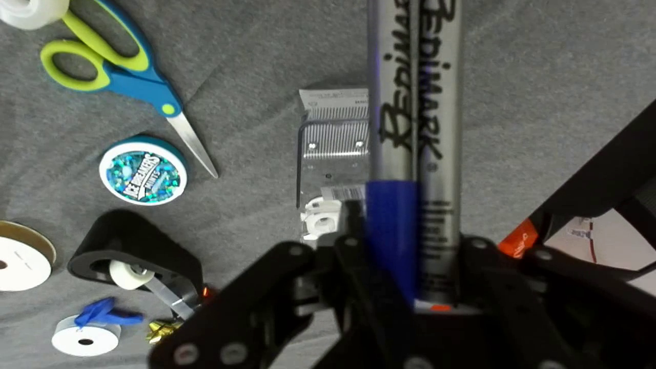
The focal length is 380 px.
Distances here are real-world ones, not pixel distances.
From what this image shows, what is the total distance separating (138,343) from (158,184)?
35.7cm

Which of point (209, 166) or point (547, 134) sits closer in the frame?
point (209, 166)

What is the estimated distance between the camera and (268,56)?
1.082 feet

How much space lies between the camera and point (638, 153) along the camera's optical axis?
1.073 meters

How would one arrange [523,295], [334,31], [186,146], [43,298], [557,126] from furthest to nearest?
[43,298], [557,126], [186,146], [334,31], [523,295]

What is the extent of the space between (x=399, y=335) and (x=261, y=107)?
314mm

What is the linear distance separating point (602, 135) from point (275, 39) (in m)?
0.408

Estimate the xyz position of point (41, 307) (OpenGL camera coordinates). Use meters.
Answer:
(-0.376, -0.159, -0.494)

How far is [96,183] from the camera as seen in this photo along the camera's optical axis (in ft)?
1.268

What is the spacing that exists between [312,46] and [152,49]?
132 mm

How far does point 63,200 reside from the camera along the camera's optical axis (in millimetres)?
394

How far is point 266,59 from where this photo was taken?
33.1 centimetres

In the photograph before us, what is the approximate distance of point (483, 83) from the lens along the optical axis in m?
0.383

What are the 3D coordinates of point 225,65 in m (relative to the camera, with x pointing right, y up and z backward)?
(-0.090, 0.106, -0.328)

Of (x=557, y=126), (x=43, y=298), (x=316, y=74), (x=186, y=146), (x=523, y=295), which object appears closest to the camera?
(x=523, y=295)

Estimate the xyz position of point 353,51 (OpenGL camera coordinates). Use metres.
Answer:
(0.023, 0.122, -0.340)

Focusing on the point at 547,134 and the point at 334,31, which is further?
the point at 547,134

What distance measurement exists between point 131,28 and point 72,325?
0.428 metres

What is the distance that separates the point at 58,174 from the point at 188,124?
143mm

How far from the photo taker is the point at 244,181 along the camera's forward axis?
1.375ft

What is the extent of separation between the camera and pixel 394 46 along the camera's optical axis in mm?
129

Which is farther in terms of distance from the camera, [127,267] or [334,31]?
[127,267]

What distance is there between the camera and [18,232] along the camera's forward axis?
0.401 m
